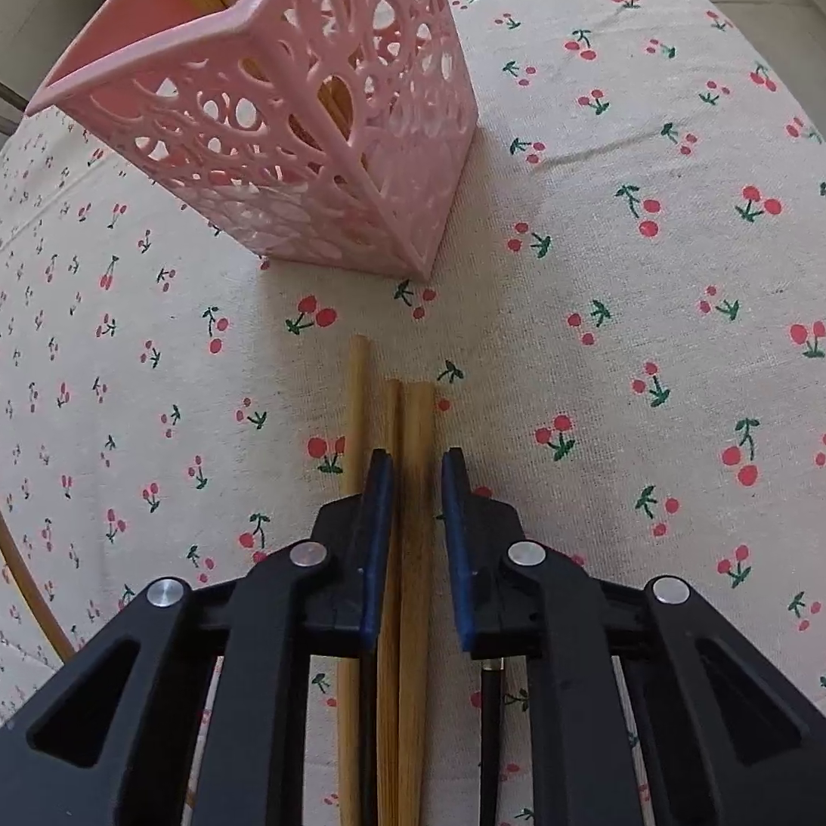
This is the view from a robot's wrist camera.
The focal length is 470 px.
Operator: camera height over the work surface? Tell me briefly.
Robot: It's 128 millimeters up.
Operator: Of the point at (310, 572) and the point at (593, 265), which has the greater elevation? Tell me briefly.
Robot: It's the point at (310, 572).
